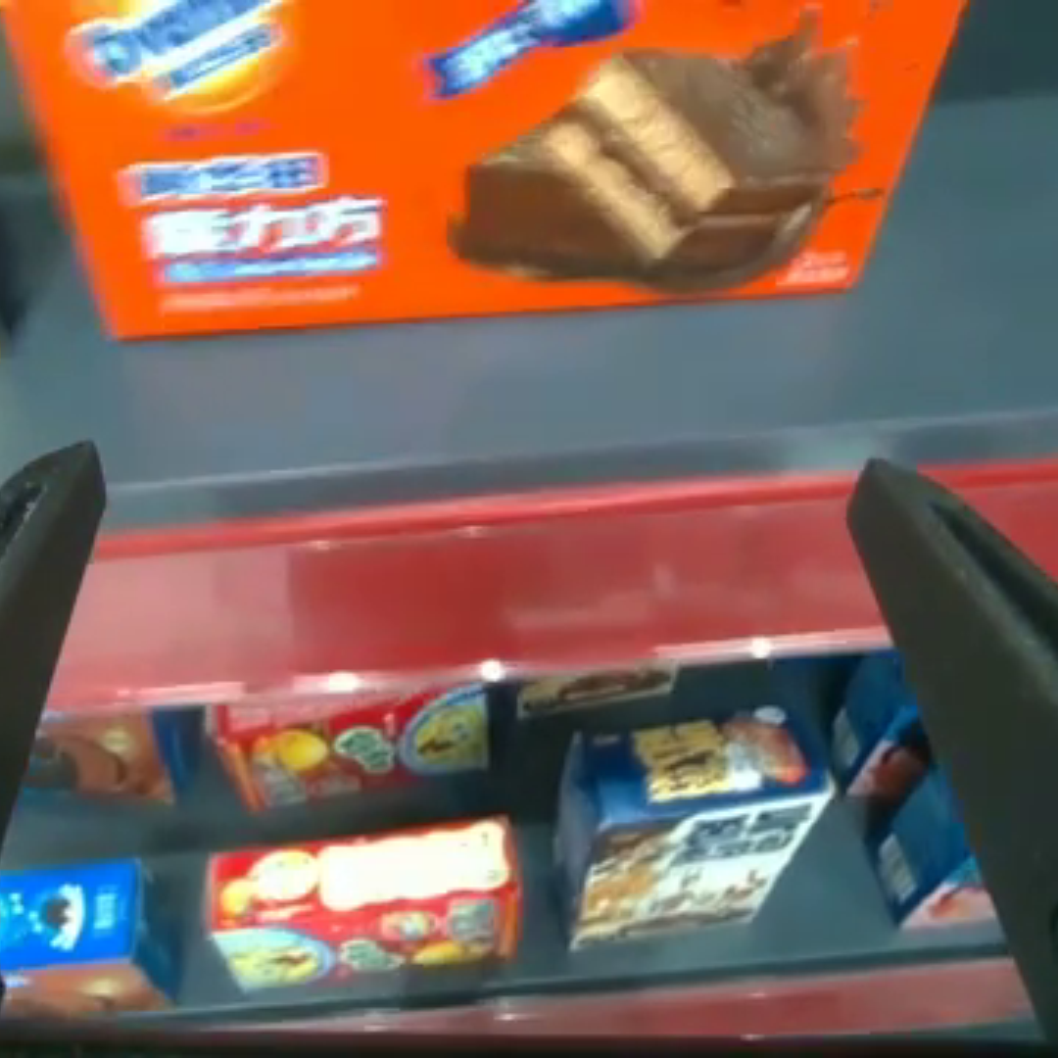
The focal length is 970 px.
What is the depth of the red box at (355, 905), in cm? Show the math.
Actual size ≈ 14.1 cm
Edge pixels: (210, 925), (522, 884)
Size in pixels = sqrt((522 - 210)^2 + (925 - 884)^2) = 315 px
Distance from the camera = focal length * actual size / size in pixels = 970 * 14.1 / 315 = 43.4 cm
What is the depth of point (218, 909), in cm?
43.5
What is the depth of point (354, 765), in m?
0.520
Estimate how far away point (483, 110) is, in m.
0.185
